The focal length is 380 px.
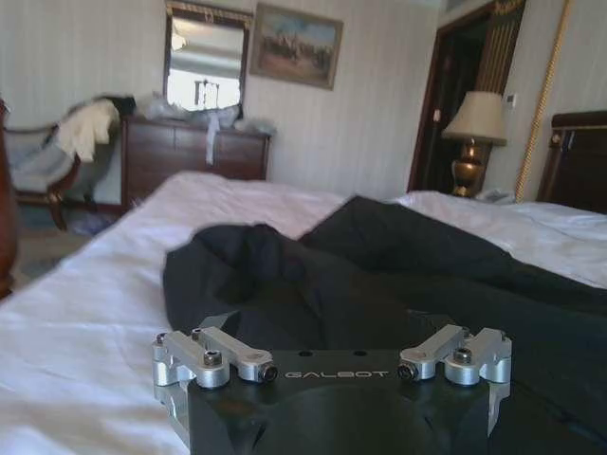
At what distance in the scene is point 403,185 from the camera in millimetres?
4067

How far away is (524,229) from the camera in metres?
1.113

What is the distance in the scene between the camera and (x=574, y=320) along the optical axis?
0.359m

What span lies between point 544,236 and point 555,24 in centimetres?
204.6

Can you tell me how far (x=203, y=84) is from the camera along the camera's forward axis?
3384 millimetres

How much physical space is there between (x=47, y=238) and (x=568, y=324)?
2982 mm

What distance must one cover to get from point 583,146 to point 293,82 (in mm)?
2451

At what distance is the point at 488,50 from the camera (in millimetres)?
2892

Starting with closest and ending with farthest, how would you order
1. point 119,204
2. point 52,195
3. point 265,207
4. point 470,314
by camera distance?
point 470,314 → point 265,207 → point 52,195 → point 119,204

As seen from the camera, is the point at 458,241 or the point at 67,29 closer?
the point at 458,241

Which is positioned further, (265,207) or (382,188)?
(382,188)

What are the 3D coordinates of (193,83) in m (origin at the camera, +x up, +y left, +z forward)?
(1.340, 1.016, 3.363)

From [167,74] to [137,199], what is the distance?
1.164 m

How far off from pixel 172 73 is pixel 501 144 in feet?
9.086

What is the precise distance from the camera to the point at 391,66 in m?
3.734

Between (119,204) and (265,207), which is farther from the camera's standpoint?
(119,204)

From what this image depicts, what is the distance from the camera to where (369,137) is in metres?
3.868

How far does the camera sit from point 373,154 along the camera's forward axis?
391.4cm

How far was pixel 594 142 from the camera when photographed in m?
1.968

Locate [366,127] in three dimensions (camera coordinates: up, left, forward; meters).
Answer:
(1.074, -0.627, 3.834)

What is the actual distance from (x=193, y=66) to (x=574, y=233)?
3.231 metres

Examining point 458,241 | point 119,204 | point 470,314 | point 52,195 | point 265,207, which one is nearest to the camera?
point 470,314

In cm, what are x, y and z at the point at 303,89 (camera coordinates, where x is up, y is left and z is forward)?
(138.2, 2.4, 361.5)
